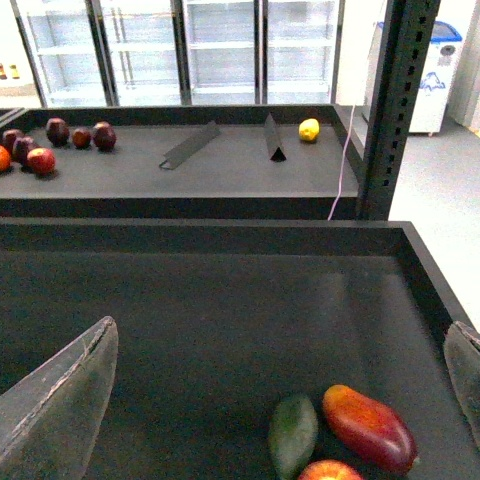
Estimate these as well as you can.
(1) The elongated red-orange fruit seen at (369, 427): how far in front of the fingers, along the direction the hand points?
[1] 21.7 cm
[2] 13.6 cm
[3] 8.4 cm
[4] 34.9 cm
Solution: 1
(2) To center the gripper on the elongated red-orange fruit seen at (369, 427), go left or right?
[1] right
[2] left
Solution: 1
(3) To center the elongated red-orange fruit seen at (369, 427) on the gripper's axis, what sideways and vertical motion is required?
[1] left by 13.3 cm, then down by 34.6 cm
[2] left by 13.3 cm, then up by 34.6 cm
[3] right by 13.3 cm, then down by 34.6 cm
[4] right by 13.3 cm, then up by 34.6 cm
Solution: 3
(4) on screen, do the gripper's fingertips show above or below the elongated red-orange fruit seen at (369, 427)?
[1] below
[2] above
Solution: 2
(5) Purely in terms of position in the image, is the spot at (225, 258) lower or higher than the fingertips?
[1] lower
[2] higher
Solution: 2
